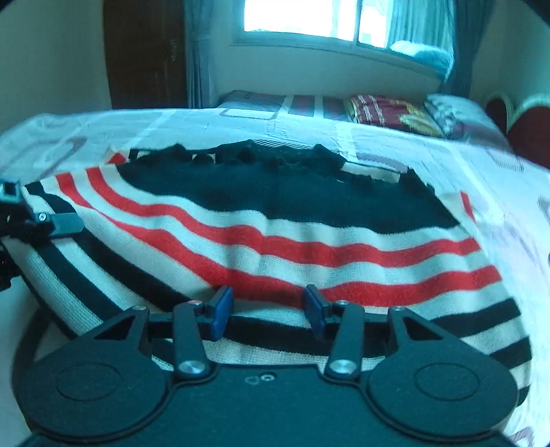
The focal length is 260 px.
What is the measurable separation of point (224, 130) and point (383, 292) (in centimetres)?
34.0

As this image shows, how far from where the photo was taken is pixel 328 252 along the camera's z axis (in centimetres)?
19.2

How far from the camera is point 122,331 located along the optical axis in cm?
7.6

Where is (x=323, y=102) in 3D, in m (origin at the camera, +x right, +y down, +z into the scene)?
(0.356, -0.896, 1.531)

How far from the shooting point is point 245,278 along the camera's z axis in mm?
166

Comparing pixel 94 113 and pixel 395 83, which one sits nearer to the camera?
pixel 94 113

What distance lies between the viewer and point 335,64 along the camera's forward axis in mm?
1461

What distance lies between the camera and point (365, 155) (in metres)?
0.341

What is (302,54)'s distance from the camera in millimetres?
1450

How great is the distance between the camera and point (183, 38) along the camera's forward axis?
1.388 m

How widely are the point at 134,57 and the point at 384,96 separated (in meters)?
1.937

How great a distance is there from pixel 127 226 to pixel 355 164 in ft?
0.862

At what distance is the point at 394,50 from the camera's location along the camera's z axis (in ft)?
4.516

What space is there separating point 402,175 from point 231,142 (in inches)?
9.43

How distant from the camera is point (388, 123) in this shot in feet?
3.491

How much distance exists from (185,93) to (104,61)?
0.950 meters

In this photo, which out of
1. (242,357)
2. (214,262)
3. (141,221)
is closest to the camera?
(242,357)

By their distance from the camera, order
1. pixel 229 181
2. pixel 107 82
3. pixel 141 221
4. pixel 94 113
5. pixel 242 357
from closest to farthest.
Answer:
1. pixel 242 357
2. pixel 141 221
3. pixel 229 181
4. pixel 94 113
5. pixel 107 82

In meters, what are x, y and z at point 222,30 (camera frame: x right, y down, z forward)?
(-0.339, -1.457, 1.364)

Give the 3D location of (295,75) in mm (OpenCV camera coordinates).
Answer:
(175, -1131, 1555)

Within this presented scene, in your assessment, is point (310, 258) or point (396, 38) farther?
point (396, 38)

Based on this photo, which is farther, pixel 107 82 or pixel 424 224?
pixel 107 82

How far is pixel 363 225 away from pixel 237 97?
162.0cm
